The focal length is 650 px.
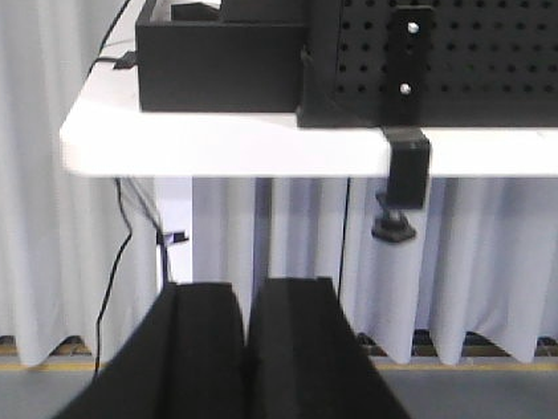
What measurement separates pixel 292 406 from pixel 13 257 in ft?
4.39

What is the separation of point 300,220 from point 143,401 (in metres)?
1.26

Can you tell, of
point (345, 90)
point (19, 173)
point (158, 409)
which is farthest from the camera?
point (19, 173)

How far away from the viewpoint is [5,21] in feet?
3.73

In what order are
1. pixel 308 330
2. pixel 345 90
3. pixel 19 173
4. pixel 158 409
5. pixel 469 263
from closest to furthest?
pixel 158 409, pixel 308 330, pixel 345 90, pixel 19 173, pixel 469 263

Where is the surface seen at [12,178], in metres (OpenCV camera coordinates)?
(-0.514, -0.060, 1.246)

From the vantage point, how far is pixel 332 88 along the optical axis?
0.49 metres

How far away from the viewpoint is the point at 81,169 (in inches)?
18.68

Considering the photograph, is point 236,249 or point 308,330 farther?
point 236,249

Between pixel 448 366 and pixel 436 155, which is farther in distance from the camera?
pixel 448 366

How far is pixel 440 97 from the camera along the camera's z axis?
0.50 metres

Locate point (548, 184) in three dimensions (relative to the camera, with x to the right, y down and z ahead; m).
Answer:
(0.537, -0.051, 1.348)

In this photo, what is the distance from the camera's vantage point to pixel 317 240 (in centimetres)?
136.2

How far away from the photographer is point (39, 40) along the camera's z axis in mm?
1193

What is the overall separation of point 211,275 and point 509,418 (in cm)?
68.5

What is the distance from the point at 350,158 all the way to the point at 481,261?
1061 millimetres

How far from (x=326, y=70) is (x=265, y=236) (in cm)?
88.8

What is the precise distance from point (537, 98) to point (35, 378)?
126.2 cm

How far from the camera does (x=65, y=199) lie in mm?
1324

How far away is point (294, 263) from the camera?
1.39m

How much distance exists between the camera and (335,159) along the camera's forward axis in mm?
492

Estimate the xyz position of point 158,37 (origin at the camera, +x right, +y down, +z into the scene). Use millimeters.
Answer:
(-93, -133, 496)

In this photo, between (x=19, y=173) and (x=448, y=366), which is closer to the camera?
(x=19, y=173)
